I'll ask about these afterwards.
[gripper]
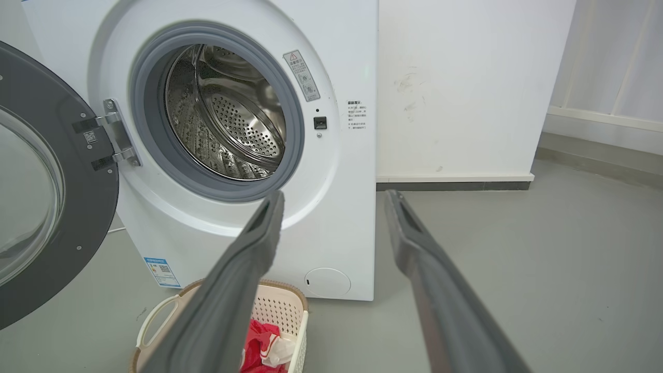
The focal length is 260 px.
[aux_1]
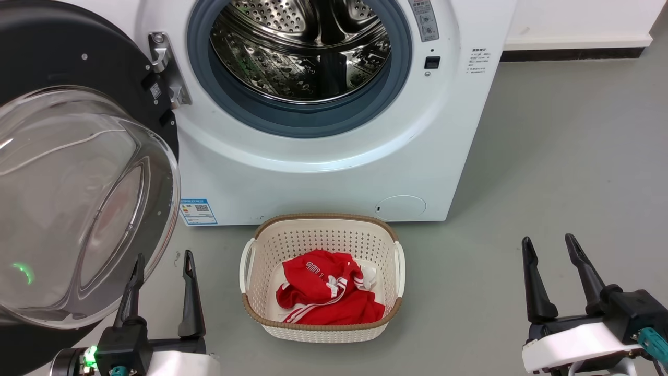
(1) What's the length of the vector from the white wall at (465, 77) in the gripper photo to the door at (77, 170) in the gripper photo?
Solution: 1124 mm
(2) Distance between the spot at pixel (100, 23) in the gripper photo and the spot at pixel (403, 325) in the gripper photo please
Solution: 865 mm
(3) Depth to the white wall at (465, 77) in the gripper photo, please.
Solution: 918 mm
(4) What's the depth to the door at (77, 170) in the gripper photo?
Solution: 446 mm
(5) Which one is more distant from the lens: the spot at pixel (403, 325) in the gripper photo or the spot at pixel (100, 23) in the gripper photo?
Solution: The spot at pixel (403, 325) in the gripper photo
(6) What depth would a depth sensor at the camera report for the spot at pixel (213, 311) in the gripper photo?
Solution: 61 mm
